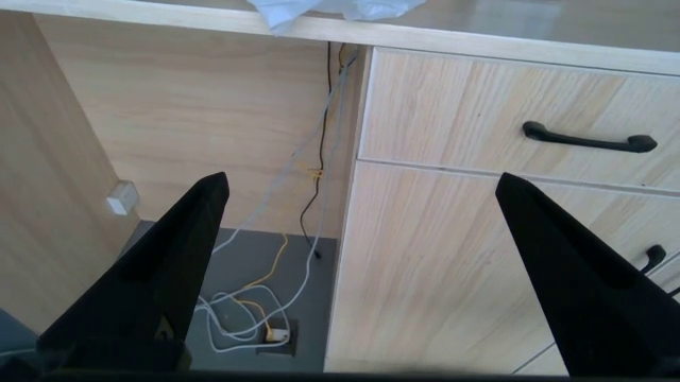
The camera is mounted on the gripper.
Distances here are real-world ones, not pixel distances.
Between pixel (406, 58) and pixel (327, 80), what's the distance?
60.3 cm
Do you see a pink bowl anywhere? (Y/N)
N
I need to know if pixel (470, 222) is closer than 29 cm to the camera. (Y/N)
N
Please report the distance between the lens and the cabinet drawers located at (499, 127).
36.4 cm
